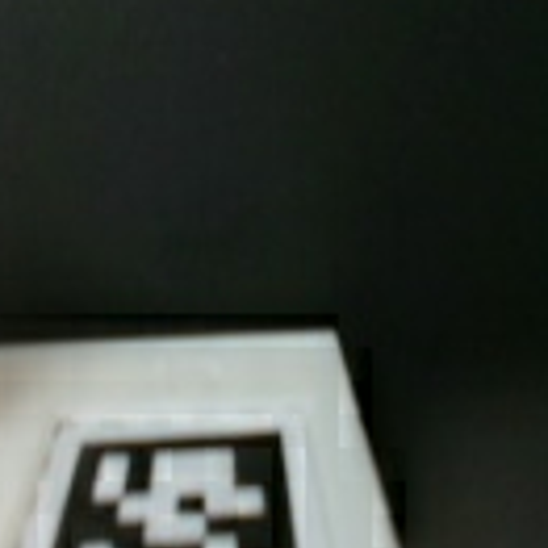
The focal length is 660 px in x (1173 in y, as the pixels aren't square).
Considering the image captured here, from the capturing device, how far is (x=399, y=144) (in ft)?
0.278

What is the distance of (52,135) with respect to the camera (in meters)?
0.083

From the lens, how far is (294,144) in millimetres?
84

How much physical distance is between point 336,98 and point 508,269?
0.026 metres

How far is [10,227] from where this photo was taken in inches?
3.32

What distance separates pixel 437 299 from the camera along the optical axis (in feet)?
0.289

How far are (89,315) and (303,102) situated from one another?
32mm

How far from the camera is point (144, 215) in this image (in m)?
0.084

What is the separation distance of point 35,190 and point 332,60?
0.039 m

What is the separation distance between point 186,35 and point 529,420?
2.12 inches

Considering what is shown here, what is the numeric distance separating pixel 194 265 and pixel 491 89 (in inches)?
1.54

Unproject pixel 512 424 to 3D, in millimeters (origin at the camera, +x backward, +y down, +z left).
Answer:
(-91, 12, -32)

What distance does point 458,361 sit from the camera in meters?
0.089

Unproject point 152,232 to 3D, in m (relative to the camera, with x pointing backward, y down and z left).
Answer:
(-0.085, -0.003, 0.016)

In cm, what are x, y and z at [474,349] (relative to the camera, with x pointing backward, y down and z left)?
(-8.9, 0.6, -2.7)

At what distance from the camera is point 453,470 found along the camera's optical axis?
9.2 centimetres

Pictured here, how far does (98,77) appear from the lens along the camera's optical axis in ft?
0.267
